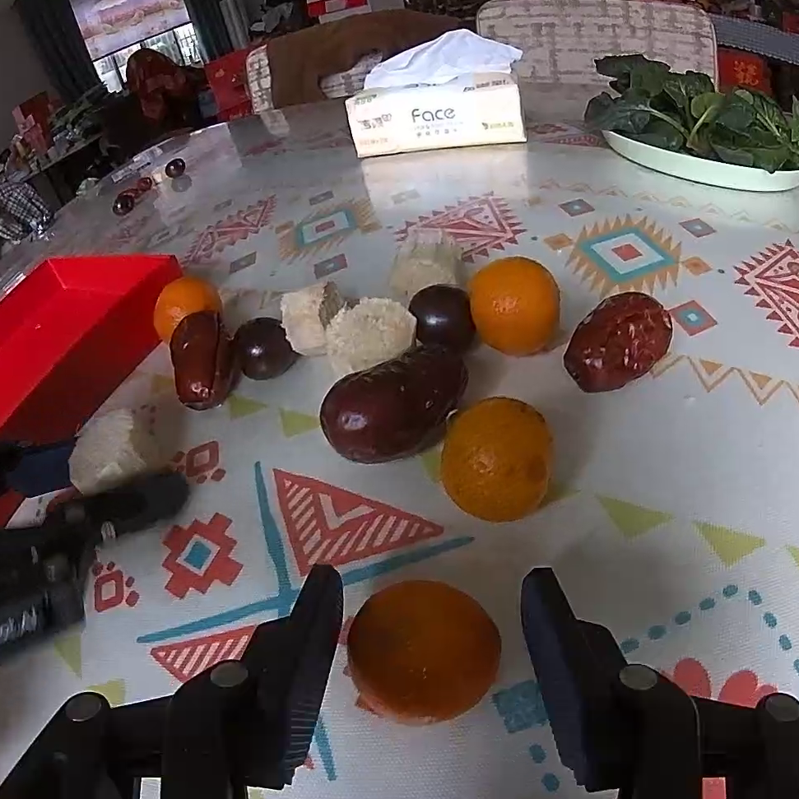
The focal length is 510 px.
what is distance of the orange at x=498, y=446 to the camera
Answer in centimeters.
The camera is 12.3 cm from the orange at x=498, y=446.
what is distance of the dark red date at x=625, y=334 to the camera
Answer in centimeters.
The camera is 15.3 cm from the dark red date at x=625, y=334.
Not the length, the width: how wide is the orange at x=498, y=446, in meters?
It's about 0.028 m across.
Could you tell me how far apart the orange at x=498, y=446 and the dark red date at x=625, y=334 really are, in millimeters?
About 66 mm.
